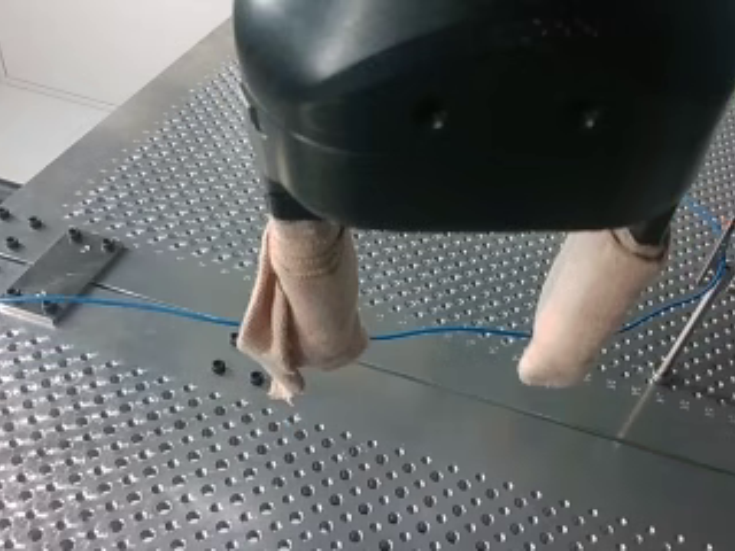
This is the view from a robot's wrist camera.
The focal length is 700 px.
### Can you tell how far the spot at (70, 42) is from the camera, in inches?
74.6 in

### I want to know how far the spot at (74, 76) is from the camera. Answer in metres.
1.970 m

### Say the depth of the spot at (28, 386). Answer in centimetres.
50.4 cm

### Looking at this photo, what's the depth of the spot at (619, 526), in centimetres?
46.3 cm

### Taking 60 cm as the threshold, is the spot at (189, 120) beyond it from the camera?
Yes

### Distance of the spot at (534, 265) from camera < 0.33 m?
No

